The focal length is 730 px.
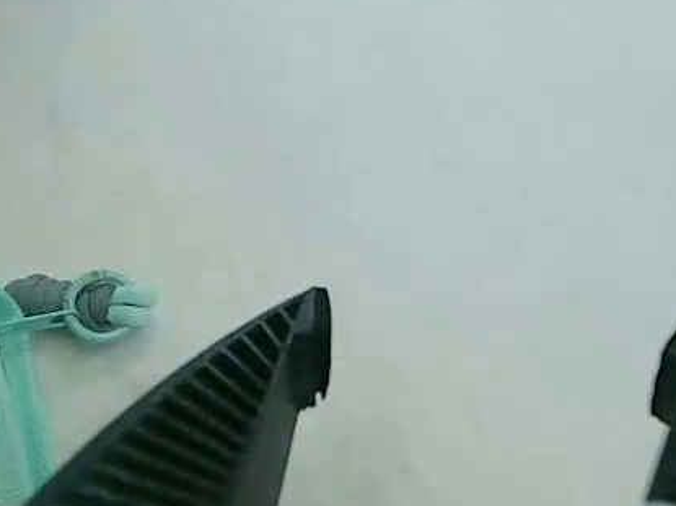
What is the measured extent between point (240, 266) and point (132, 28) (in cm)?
15.3

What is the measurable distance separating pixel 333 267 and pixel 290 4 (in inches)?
5.93

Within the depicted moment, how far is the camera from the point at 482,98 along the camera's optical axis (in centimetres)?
29.7

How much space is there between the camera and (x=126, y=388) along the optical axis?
249 millimetres

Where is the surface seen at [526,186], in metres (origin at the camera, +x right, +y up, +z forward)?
(0.071, 0.025, 0.270)

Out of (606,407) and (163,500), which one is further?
(606,407)

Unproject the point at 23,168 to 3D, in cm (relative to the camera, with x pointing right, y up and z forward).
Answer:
(-13.0, 3.5, 31.0)

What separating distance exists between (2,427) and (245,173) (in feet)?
0.40

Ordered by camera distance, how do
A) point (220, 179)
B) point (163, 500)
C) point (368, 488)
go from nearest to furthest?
point (163, 500), point (368, 488), point (220, 179)

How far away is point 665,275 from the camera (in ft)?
0.80

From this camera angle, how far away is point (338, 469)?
0.22m

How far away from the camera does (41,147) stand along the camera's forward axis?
0.32 meters

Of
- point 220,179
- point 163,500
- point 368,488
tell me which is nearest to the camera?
point 163,500

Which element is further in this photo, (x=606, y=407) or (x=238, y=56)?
(x=238, y=56)

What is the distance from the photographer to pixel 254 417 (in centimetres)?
10.4

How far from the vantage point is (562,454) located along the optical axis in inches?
8.53

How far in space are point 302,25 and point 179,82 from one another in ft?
0.20

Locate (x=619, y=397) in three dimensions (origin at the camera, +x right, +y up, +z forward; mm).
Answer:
(86, -44, 223)

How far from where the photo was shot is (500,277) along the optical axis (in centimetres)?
25.1

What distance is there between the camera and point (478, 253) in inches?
10.12

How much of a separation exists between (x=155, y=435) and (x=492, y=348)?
0.524 feet

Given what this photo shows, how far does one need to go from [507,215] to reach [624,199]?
0.140 feet
